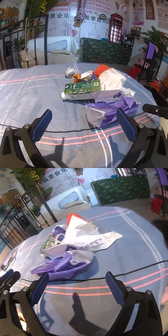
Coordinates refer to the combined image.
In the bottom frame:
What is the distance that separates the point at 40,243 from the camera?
1.502ft

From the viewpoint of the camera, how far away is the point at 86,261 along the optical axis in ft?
0.491

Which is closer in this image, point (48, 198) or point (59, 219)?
point (59, 219)

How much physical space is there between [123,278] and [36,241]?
60.1 cm

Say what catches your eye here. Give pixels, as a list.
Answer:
- thin black cable (128,273)
- dark brown plastic bin (166,235)

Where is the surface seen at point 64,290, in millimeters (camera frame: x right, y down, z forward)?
(-43, 85, 159)

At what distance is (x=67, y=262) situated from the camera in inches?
5.56

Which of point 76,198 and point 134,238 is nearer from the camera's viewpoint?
point 134,238

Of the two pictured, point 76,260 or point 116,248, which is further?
point 116,248

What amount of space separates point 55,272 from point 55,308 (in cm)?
8.3

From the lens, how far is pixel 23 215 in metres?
1.344

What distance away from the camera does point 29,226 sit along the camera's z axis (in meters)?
1.517

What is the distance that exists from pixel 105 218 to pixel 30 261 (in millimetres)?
432

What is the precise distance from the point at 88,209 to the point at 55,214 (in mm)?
1319

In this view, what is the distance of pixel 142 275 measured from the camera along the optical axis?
0.383 ft

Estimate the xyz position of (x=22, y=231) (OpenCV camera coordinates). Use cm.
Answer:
(-114.0, -39.3, 112.3)

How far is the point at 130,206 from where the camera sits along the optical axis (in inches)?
55.55

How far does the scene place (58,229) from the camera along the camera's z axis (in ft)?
0.843
